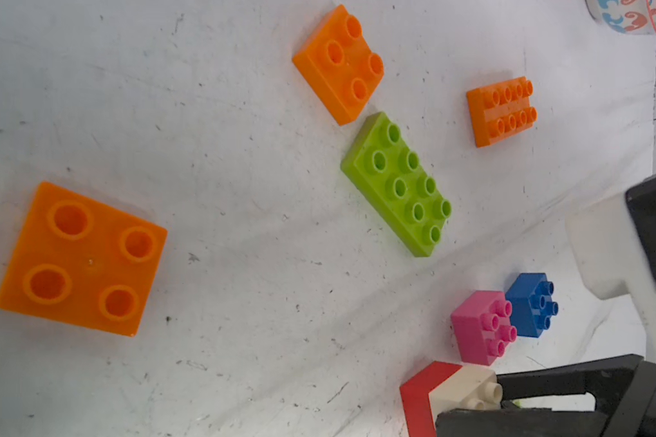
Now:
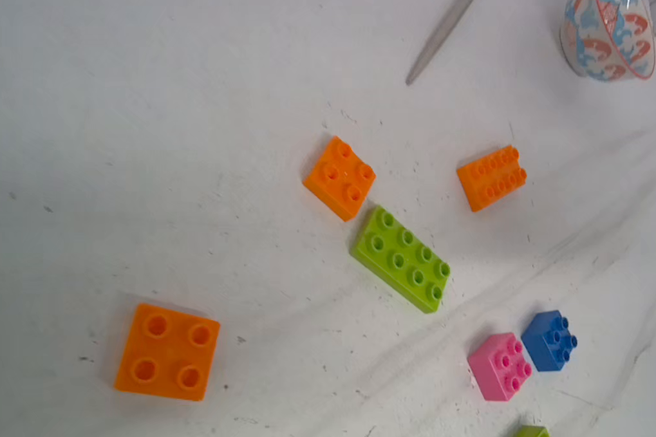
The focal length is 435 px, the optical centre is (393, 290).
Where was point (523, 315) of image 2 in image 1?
[508, 274]
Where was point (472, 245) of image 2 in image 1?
[471, 185]
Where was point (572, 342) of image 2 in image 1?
[554, 309]
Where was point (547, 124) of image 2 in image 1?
[557, 65]
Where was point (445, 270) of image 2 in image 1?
[446, 209]
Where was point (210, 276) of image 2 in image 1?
[157, 161]
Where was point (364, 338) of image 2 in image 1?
[347, 276]
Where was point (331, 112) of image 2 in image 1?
out of view
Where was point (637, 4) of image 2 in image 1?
out of view
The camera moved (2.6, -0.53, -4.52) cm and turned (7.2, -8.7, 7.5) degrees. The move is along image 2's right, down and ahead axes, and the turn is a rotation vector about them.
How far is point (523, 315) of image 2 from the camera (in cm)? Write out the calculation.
Same point in image 1: (508, 274)
Lens distortion: small
With the camera's turn undone = (508, 274) rotated by (-7.2, 8.7, -7.5) degrees = (583, 309)
Parallax in x = 583 - 523 = 60 px
Pixels from centre = 583 - 393 = 190 px
Depth = (focal length × move right - pixels from centre × move ahead) / parallax = (435 × 2.6 - 190 × (-4.52)) / 60 = (1131 - (-858.8)) / 60 = 1989.8 / 60 = 33.2 cm
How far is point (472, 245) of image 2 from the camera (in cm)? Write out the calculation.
Same point in image 1: (471, 185)
Lens distortion: small
With the camera's turn undone = (471, 185) rotated by (-7.2, 8.7, -7.5) degrees = (527, 225)
Parallax in x = 527 - 472 = 55 px
Pixels from centre = 527 - 393 = 134 px
Depth = (focal length × move right - pixels from centre × move ahead) / parallax = (435 × 2.6 - 134 × (-4.52)) / 55 = (1131 - (-605.68)) / 55 = 1736.68 / 55 = 31.6 cm
